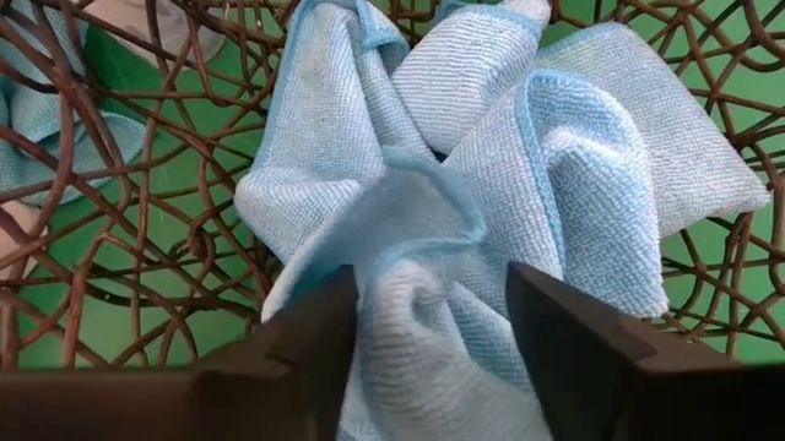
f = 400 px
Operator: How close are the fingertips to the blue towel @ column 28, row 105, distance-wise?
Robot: Approx. 22 cm
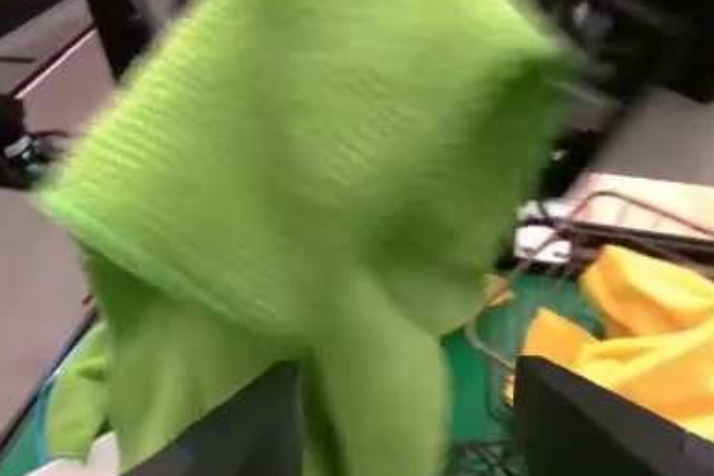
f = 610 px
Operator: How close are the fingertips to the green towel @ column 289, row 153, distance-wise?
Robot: Approx. 5 cm
